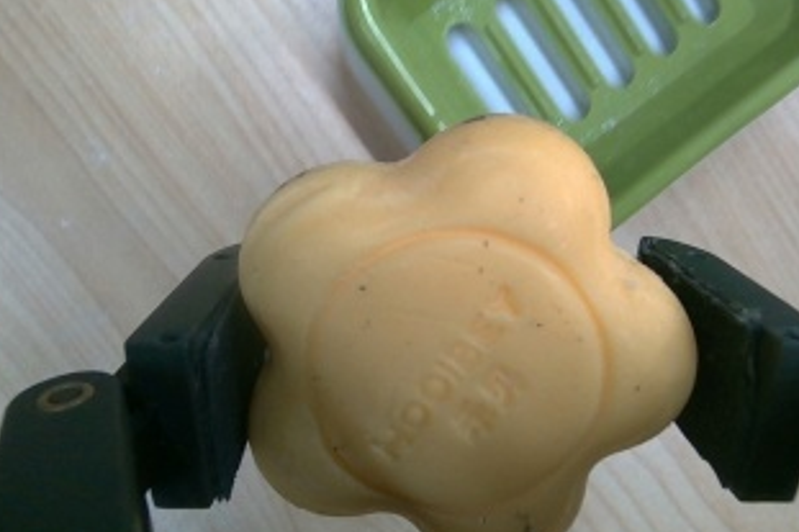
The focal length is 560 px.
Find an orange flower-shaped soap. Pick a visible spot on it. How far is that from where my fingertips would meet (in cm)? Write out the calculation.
Where the fingertips would meet: at (466, 302), depth ≈ 11.2 cm
Orange flower-shaped soap: at (481, 348), depth ≈ 5.6 cm
Forward = object depth - fingertip depth = 5.6 - 11.2 = -5.6 cm
Right of the fingertips ≈ -0.3 cm
Down from the fingertips ≈ 0.0 cm
Distance = √(forward² + right² + down²) = √((-5.6)² + (-0.3)² + 0.0²) = 5.6 cm
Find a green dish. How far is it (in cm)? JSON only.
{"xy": [640, 47], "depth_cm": 15.2}
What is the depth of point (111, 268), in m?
0.153
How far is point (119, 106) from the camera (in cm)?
15.2
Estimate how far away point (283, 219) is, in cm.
6.1
